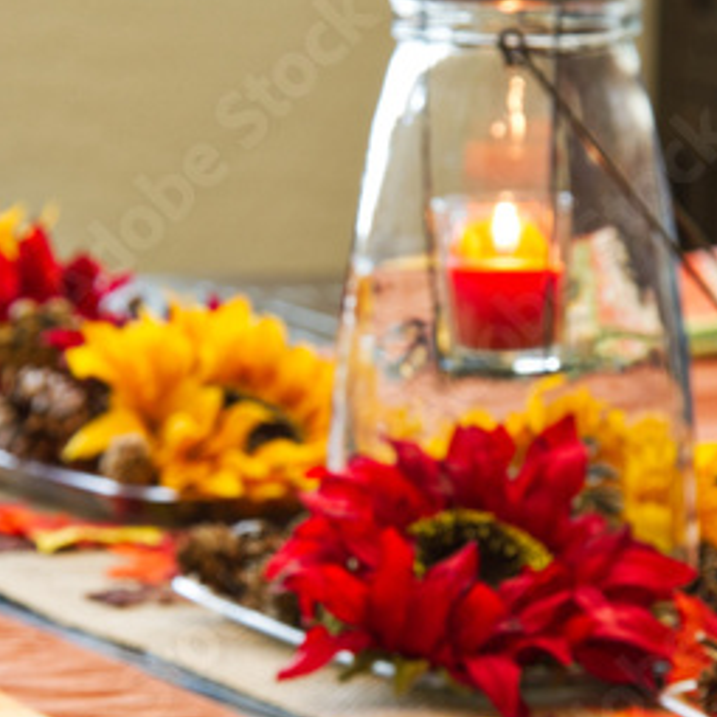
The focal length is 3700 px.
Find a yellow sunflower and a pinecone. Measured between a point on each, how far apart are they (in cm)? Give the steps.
Yellow sunflower: pixel (209, 400), depth ≈ 172.5 cm
Pinecone: pixel (32, 414), depth ≈ 180.4 cm
Difference across the image ≈ 9.0 cm
Depth difference = 180.4 − 172.5 = 7.9 cm
Straight-line distance = √(difference across the image² + depth difference²) = √(9.0² + 7.9²) = 12.0 cm
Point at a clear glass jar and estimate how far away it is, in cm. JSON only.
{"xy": [510, 220], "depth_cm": 151.0}
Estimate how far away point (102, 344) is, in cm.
173.3
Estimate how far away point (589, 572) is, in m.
1.420
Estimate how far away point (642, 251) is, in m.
1.502
